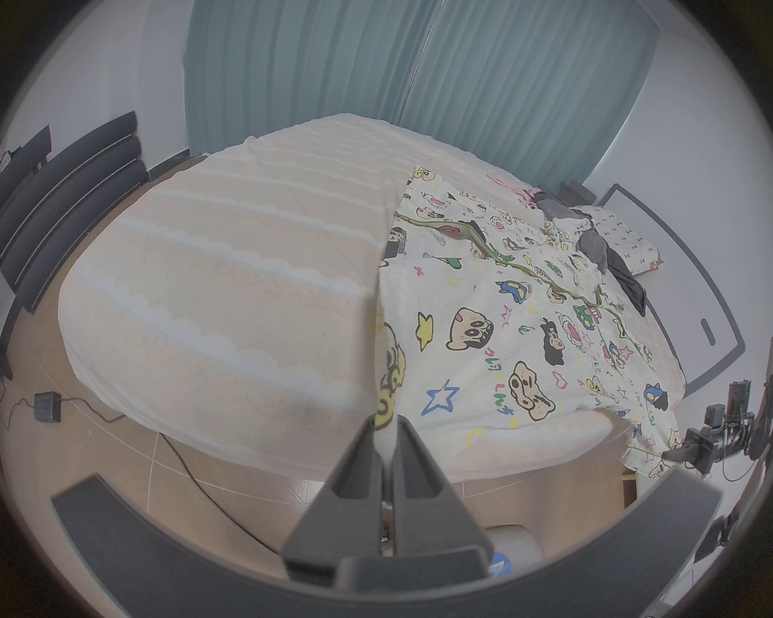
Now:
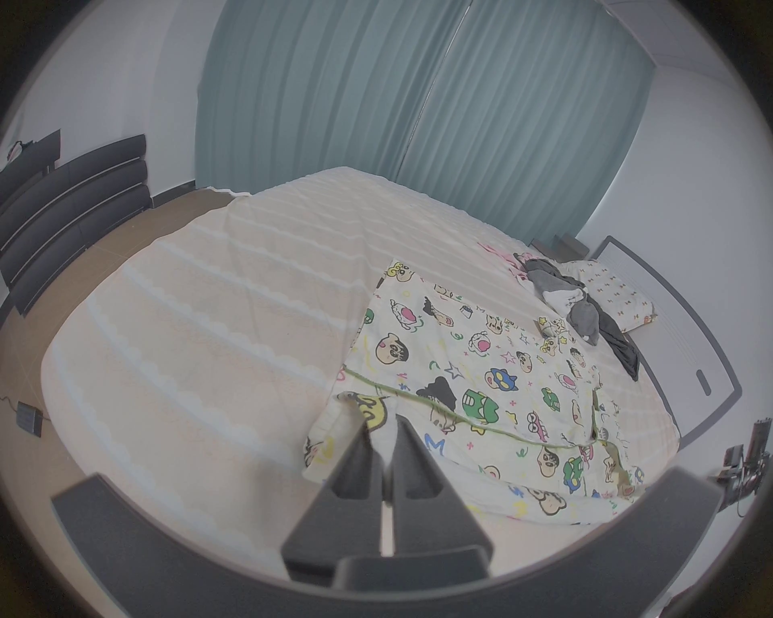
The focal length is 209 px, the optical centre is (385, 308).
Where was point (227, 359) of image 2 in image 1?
[280, 227]
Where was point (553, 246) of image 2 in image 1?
[560, 192]
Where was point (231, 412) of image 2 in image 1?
[290, 260]
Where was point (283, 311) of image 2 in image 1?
[325, 198]
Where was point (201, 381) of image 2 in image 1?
[256, 242]
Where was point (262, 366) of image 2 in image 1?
[315, 230]
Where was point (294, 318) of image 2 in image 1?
[336, 202]
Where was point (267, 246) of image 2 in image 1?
[295, 162]
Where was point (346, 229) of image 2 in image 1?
[364, 153]
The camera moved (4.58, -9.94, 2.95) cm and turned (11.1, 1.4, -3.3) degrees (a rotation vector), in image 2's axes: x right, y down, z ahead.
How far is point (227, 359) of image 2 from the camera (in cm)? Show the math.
In image 1: (280, 227)
Lens distortion: too large to triangulate
Depth by eye ≈ 16.9 cm
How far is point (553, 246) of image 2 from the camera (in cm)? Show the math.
In image 1: (560, 192)
Lens distortion: too large to triangulate
Depth by eye ≈ 156.9 cm
